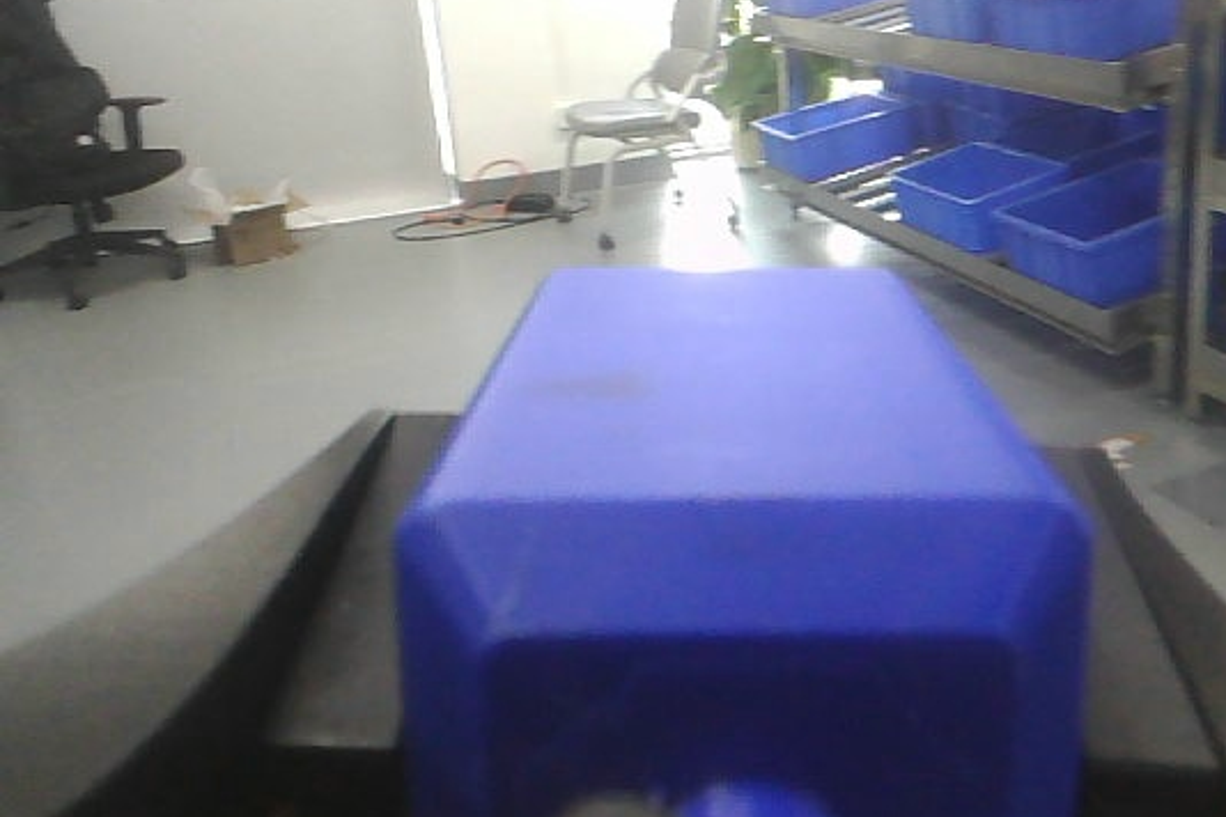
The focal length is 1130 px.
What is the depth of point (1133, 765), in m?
0.071
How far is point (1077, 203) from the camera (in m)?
2.669
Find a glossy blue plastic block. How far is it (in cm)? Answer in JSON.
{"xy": [735, 547], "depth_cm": 6.9}
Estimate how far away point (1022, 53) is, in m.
2.499
